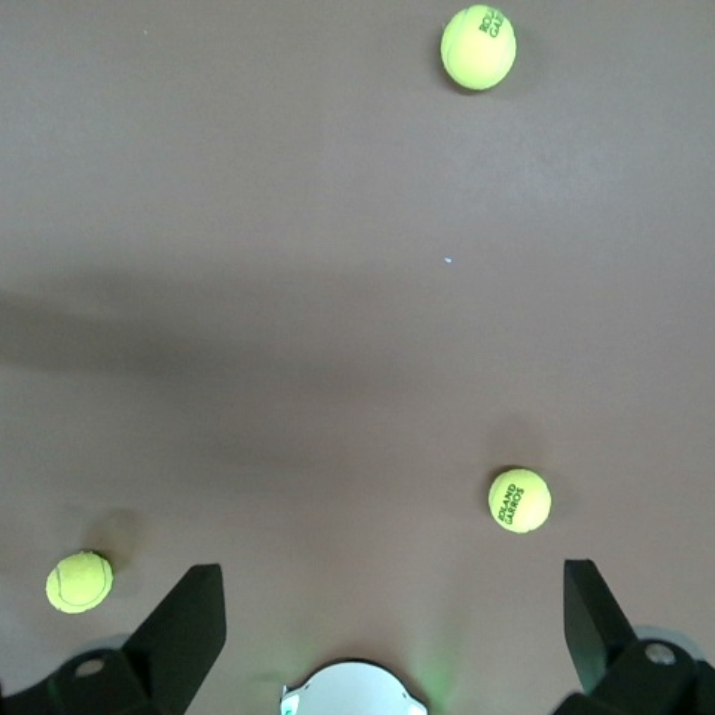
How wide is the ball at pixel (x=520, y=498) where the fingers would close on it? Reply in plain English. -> That'd be about 2.6 inches.
